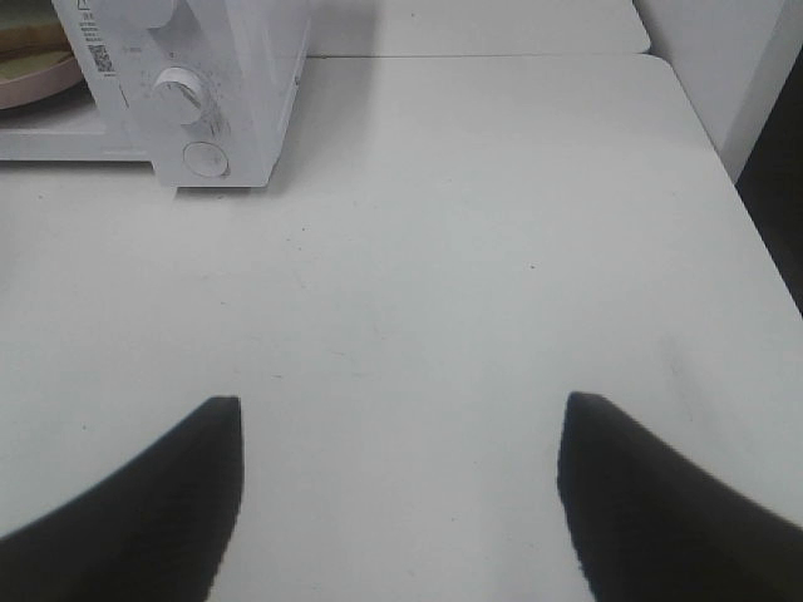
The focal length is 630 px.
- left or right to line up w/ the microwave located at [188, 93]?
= left
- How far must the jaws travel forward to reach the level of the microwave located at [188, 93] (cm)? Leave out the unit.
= 36.8
